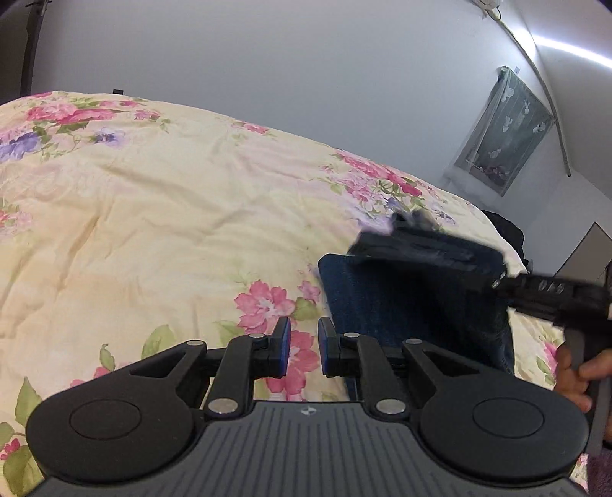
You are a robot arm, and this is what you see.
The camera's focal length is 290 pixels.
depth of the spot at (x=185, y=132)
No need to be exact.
0.5 meters
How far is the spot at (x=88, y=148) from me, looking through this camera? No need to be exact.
0.3 meters
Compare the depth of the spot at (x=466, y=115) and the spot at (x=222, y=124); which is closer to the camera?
the spot at (x=222, y=124)
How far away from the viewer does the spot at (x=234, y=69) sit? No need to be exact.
1.4 meters
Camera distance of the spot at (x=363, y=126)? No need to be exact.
1.7 meters
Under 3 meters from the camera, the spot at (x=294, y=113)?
yes
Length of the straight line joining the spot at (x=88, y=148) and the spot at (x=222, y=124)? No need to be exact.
0.4 meters
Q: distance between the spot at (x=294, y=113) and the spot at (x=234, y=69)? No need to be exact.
0.5 meters
